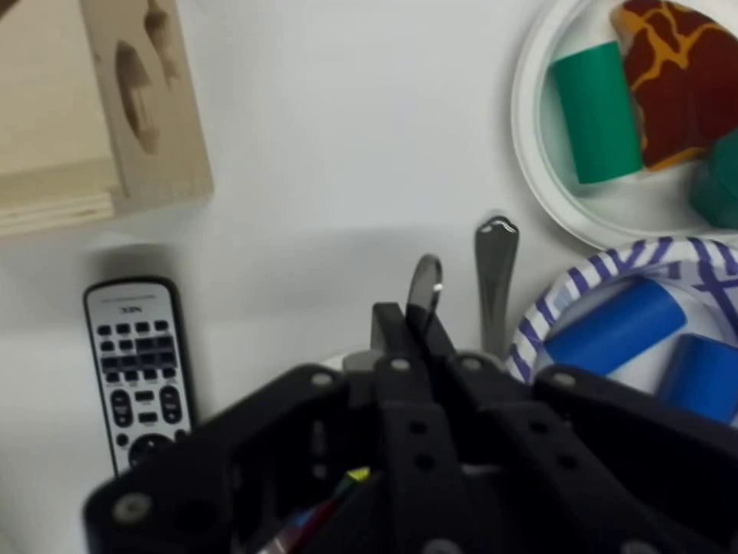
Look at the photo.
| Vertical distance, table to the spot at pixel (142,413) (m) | 0.028 |
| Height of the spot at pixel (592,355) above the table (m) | 0.024 |
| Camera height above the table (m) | 0.304 |
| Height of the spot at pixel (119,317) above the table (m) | 0.025 |
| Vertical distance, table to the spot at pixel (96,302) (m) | 0.025 |
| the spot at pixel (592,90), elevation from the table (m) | 0.026 |
